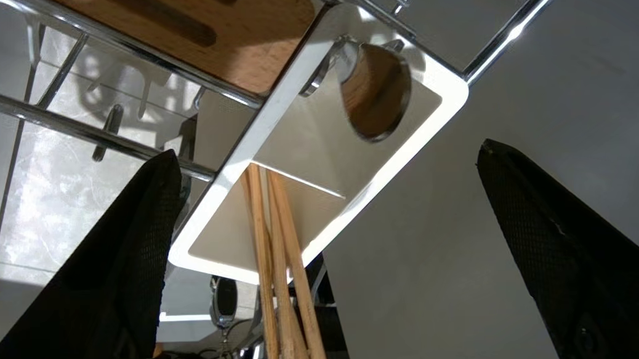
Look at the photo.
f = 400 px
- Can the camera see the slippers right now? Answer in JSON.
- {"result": false}
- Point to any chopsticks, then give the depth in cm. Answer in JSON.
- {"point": [279, 262], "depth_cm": 22.9}
